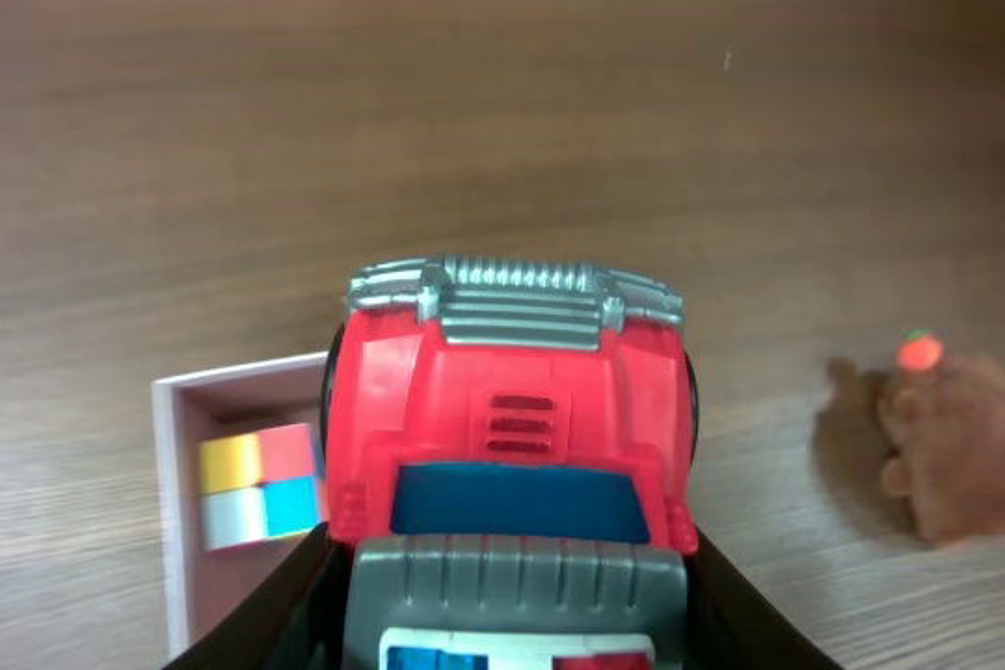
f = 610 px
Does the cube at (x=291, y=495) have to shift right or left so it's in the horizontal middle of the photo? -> right
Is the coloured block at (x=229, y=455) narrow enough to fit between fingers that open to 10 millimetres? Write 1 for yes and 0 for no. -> 0
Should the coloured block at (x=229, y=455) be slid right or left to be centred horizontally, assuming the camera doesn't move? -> right
